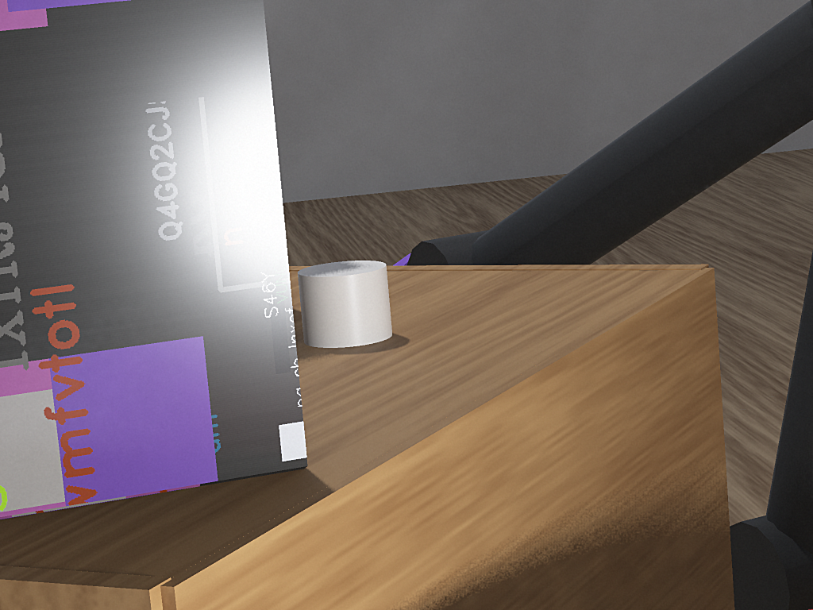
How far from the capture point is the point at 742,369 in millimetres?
2069

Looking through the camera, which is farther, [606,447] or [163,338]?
[606,447]

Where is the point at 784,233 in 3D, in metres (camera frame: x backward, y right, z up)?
(-2.816, 0.484, 0.091)

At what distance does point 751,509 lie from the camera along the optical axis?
63.53 inches

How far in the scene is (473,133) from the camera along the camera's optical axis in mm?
3557

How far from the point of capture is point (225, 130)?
54.0cm

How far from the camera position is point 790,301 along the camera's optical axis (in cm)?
237.5

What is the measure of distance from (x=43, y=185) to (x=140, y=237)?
0.027m

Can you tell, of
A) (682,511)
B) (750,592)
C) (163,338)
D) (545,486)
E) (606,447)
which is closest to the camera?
(163,338)

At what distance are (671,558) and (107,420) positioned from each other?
0.909ft

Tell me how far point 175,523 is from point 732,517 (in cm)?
112.0

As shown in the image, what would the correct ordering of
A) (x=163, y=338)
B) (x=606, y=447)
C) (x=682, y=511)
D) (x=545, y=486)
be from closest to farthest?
(x=163, y=338) → (x=545, y=486) → (x=606, y=447) → (x=682, y=511)

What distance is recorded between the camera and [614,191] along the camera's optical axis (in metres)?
1.079

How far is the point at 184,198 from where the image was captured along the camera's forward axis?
540 millimetres

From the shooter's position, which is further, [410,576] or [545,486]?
[545,486]

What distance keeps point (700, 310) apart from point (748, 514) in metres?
0.845

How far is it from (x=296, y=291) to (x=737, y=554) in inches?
13.52

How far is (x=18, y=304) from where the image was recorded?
1.740ft

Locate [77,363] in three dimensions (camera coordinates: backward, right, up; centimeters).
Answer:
(-53.7, -8.0, -1.4)

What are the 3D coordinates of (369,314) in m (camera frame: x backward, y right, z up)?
(-0.711, -0.012, -0.003)

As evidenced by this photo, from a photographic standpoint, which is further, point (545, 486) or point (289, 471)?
point (545, 486)

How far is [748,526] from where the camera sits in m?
1.058

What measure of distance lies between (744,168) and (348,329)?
282.0 cm
